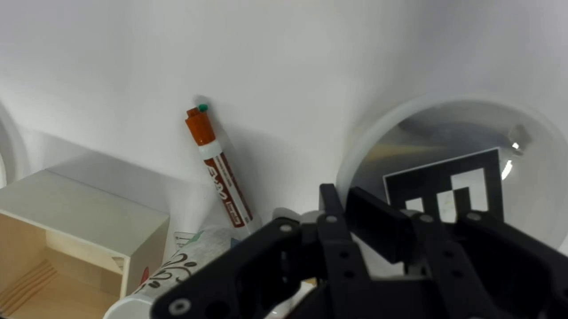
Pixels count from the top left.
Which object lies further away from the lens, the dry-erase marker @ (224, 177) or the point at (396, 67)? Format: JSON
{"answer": "dry-erase marker @ (224, 177)"}

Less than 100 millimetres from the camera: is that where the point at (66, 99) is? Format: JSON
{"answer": false}

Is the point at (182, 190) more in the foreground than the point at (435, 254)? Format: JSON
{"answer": false}

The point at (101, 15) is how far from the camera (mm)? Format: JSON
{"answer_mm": 245}

